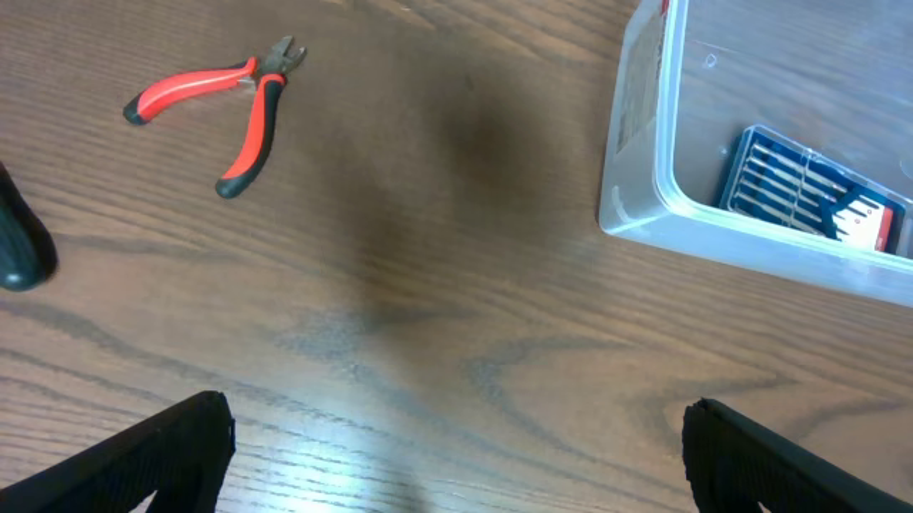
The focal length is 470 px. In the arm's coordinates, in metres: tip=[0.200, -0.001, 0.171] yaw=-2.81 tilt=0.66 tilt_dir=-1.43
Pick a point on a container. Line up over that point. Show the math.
Container: at (793, 66)
Going straight down, the gripper lands at: (413, 372)
Offset right in the image: about 0.280 m
Offset up in the image: about 0.223 m
Image right, in the arm's axes = (cos(yaw), sin(yaw)) = (cos(-2.81), sin(-2.81)) = (-0.946, -0.326)
Image up, in the arm's axes = (-sin(yaw), cos(yaw)) = (0.326, -0.946)
Move = offset right * image right + offset up * image up = 0.280 * (-0.946, -0.326) + 0.223 * (0.326, -0.946) = (-0.192, -0.302) m
Target = tip + move = (0.200, -0.001) + (-0.192, -0.302) = (0.008, -0.303) m
Distance to move = sqrt((-0.192)^2 + (-0.302)^2) = 0.358 m
Lined up to begin with (within 0.02 m)? 0.358 >= 0.02, so no
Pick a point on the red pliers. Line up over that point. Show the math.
Red pliers: at (191, 84)
Going straight down, the gripper lands at: (413, 372)
Offset right in the image: about -0.137 m
Offset up in the image: about 0.168 m
Image right, in the arm's axes = (cos(yaw), sin(yaw)) = (cos(-2.81), sin(-2.81)) = (-0.946, -0.326)
Image up, in the arm's axes = (-sin(yaw), cos(yaw)) = (0.326, -0.946)
Move = offset right * image right + offset up * image up = -0.137 * (-0.946, -0.326) + 0.168 * (0.326, -0.946) = (0.184, -0.114) m
Target = tip + move = (0.200, -0.001) + (0.184, -0.114) = (0.384, -0.115) m
Distance to move = sqrt(0.184^2 + (-0.114)^2) = 0.216 m
Lined up to begin with (within 0.02 m)? 0.216 >= 0.02, so no
